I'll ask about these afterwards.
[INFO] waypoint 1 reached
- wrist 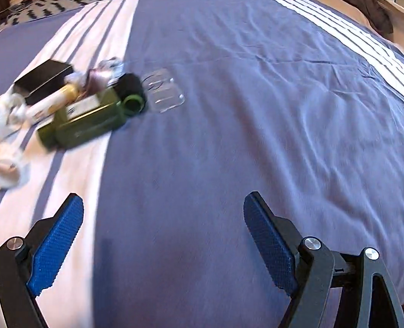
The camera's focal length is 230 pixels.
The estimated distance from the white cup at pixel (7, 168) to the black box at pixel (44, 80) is 14.1 cm.
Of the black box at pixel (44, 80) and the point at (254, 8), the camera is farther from the point at (254, 8).
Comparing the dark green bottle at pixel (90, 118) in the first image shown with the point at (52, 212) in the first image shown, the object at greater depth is the dark green bottle at pixel (90, 118) in the first image shown.
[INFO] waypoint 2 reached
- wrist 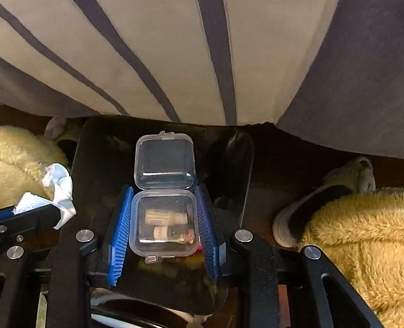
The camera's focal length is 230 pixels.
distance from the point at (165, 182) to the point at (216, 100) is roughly 7.6 cm
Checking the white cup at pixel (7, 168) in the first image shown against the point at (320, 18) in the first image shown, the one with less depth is the white cup at pixel (7, 168) in the first image shown.
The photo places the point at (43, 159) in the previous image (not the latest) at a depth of 17.6 cm.
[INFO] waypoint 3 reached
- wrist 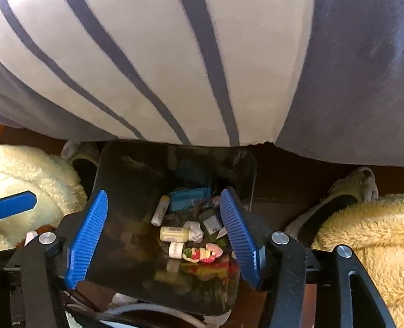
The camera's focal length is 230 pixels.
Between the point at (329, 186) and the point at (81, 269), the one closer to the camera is the point at (81, 269).
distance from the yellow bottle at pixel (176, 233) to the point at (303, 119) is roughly 35.0 cm
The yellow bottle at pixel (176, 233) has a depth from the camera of 44.0 cm.
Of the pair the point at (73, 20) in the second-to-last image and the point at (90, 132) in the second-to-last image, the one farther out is the point at (90, 132) in the second-to-last image.
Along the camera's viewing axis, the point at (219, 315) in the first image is 11.4 cm out.
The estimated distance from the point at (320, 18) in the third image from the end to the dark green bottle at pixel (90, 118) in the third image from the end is 66.2 cm.
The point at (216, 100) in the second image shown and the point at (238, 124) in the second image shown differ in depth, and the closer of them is the point at (216, 100) in the second image shown.
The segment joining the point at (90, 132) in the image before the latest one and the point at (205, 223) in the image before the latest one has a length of 22.0 cm.
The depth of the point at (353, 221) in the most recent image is 25.1 cm.
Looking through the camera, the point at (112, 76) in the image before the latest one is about 14.7 cm away.
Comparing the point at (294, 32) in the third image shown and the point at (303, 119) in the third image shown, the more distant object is the point at (303, 119) in the third image shown.
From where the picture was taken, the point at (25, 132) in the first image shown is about 20.0 cm away.
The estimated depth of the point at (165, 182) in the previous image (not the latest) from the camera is 12.3 cm.
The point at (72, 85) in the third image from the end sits 22.7 cm from the camera.
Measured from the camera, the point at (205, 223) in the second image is 9.5 cm away.
